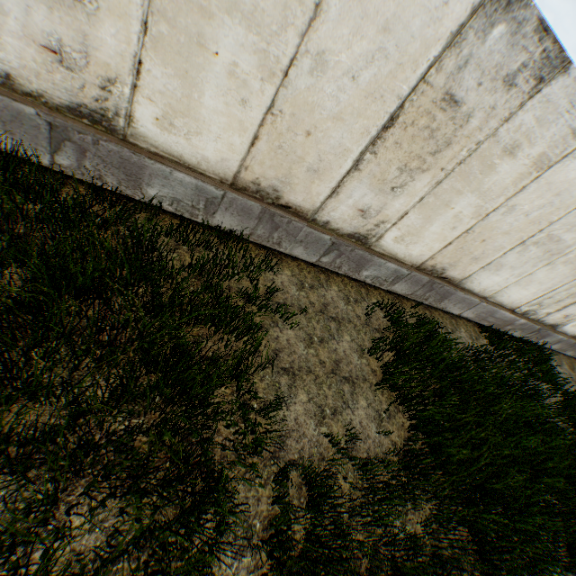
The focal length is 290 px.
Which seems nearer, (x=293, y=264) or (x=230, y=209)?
(x=230, y=209)

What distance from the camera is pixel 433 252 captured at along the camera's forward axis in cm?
509

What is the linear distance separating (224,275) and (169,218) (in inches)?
51.1

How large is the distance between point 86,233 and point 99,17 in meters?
1.87

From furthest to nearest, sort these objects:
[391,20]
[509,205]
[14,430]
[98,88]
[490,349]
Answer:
[490,349] → [509,205] → [98,88] → [391,20] → [14,430]

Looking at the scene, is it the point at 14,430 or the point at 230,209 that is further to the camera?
the point at 230,209

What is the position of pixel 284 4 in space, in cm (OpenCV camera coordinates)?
(-3, -238, 241)

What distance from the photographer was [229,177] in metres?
3.61

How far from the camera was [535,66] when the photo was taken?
9.68ft

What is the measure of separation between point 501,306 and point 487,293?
92 cm

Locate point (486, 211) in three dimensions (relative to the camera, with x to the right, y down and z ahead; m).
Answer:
(3.06, -1.19, 4.44)

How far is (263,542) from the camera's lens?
7.75 ft

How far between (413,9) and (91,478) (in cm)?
463

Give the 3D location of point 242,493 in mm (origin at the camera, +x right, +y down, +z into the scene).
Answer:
(-408, 1848, 2588)

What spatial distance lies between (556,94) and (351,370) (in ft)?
13.3

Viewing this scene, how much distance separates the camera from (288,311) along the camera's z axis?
3.83m

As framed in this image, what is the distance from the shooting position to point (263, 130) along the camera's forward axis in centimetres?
320

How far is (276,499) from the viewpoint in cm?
254

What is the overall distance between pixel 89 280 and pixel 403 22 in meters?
3.60

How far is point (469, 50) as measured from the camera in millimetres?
2793

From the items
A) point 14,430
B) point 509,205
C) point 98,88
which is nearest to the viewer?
point 14,430

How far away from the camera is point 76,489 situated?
81.0 inches

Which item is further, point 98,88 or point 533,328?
point 533,328
